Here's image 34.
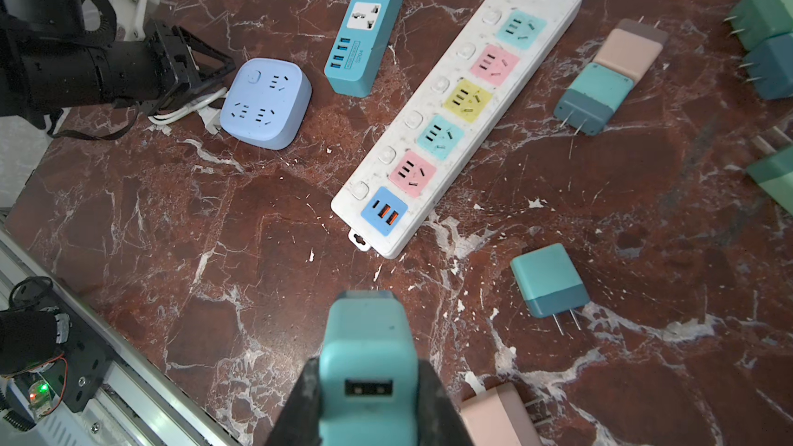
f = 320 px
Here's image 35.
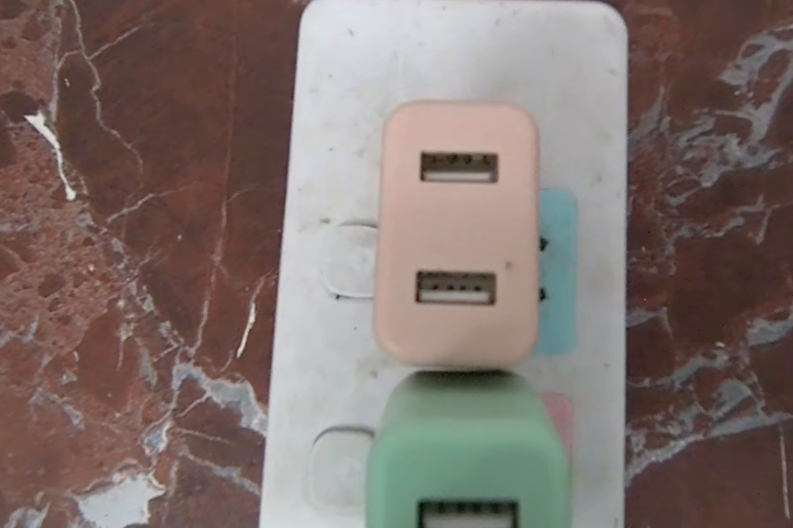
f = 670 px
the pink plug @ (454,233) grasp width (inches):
1.0
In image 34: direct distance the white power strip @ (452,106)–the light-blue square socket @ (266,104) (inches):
8.3
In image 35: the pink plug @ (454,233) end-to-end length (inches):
1.6
